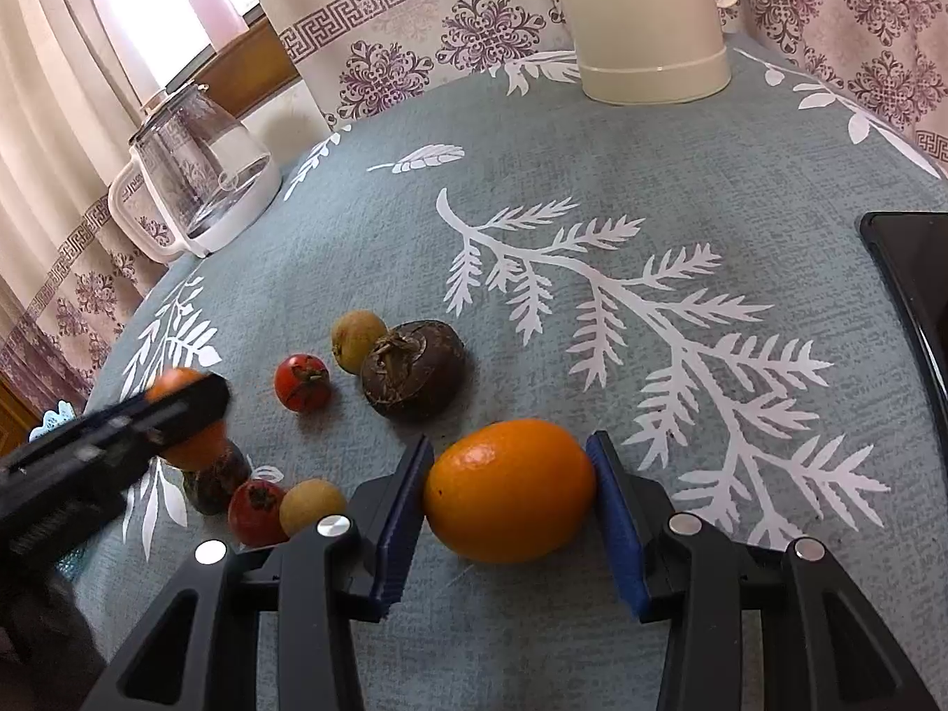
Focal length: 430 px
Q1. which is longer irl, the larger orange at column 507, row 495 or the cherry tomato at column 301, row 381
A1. larger orange

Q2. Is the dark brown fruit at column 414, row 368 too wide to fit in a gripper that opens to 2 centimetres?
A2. Yes.

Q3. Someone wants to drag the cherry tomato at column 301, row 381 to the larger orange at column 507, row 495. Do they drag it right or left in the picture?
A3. right

